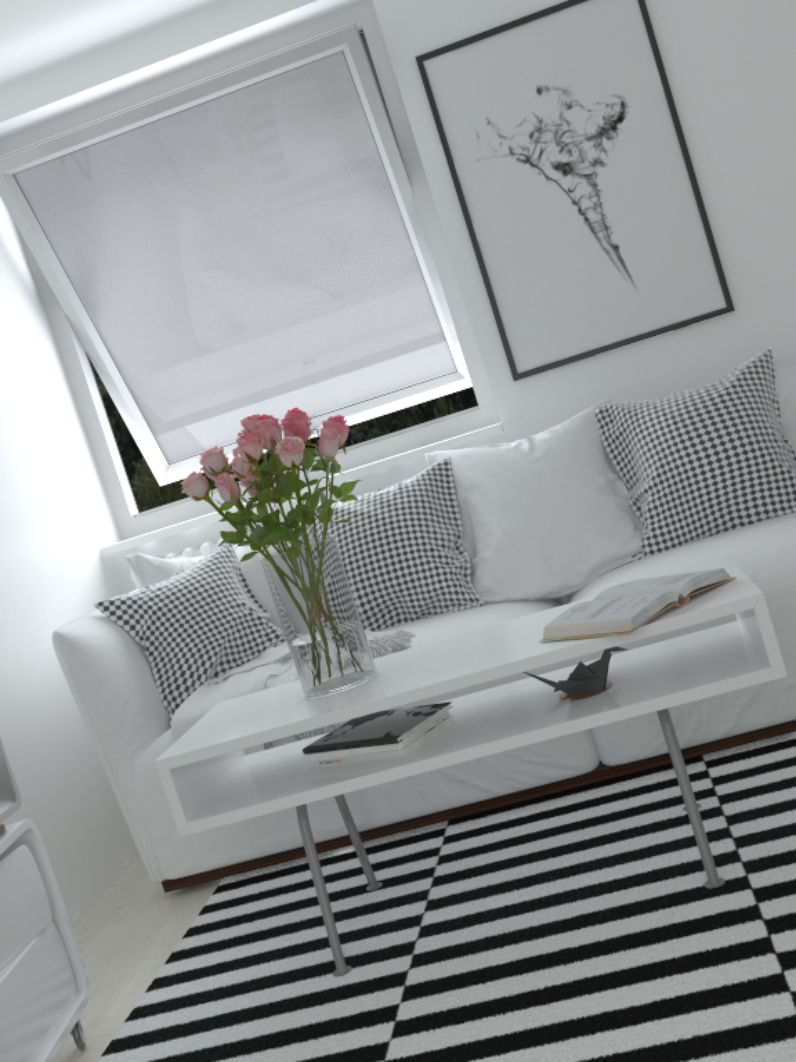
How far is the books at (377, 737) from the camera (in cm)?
256.3
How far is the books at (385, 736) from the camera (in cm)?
256.5
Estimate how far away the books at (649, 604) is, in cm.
240.0
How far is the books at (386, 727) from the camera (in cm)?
256.8
